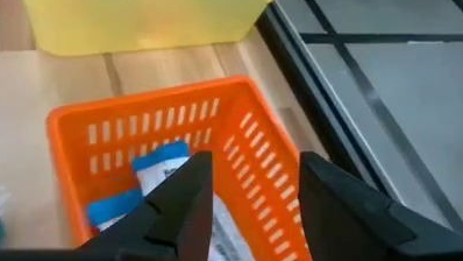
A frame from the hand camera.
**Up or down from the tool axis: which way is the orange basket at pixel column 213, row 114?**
down

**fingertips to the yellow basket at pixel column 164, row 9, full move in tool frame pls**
left: 5 centimetres, up: 3 centimetres and forward: 17 centimetres

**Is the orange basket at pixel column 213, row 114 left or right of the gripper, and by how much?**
left: 2 centimetres

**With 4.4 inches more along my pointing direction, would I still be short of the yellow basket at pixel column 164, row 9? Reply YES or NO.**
YES

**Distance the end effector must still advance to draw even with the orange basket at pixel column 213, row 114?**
about 12 centimetres

